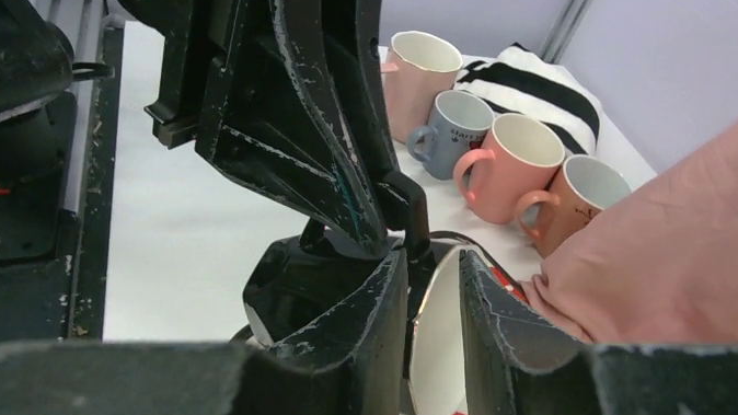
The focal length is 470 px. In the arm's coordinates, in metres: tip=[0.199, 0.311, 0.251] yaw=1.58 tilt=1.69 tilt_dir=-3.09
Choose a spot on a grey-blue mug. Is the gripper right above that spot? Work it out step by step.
Grey-blue mug: pixel (441, 140)
Going straight down, the gripper lands: below the image
Error right in the image: about 0.063 m
Error up in the image: about 0.315 m
Image right, in the arm's axes = (cos(yaw), sin(yaw)) = (cos(1.58), sin(1.58)) = (-0.009, 1.000)
Image up, in the arm's axes = (-sin(yaw), cos(yaw)) = (-1.000, -0.009)
Move = error right * image right + error up * image up = 0.063 * (-0.009, 1.000) + 0.315 * (-1.000, -0.009) = (-0.316, 0.060) m
Target = tip + move = (0.199, 0.311) + (-0.316, 0.060) = (-0.117, 0.371) m
Length of the move = sqrt((-0.316)^2 + 0.060^2) = 0.322 m
Lined up (within 0.02 m)? 0.322 >= 0.02, so no
